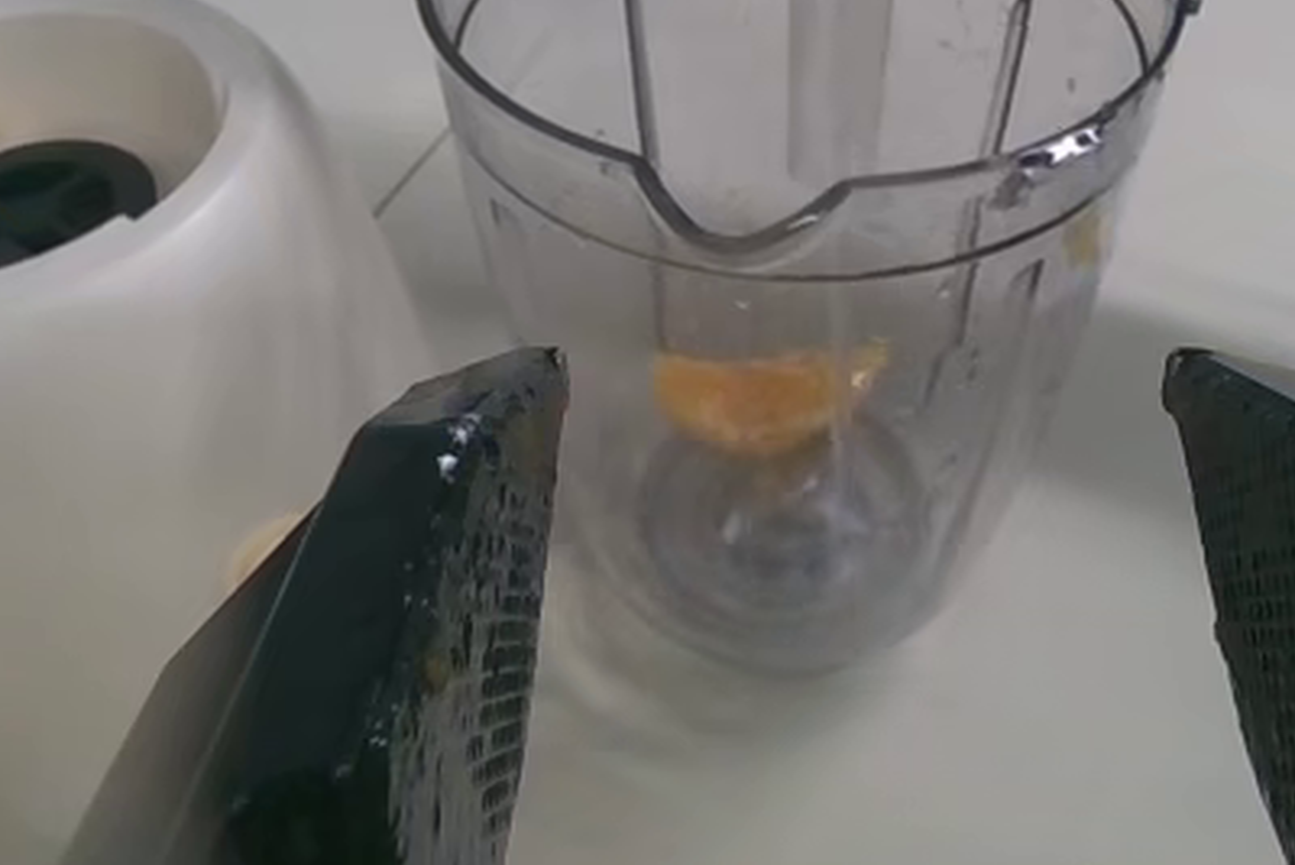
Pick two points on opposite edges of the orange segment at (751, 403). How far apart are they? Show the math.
Actual size: about 3.4 cm
Edge pixels: (662, 407), (863, 398)
Size in the image = sqrt((863 - 662)^2 + (407 - 398)^2) = 201 px
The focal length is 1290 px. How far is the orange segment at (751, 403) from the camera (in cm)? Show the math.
Depth = focal length * actual size / size in the image = 1290 * 3.4 / 201 = 21.8 cm
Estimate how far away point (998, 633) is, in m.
0.318
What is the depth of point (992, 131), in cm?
27.0
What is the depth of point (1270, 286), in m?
0.405
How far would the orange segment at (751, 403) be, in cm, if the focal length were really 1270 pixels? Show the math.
Depth = focal length * actual size / size in the image = 1270 * 3.4 / 201 = 21.5 cm
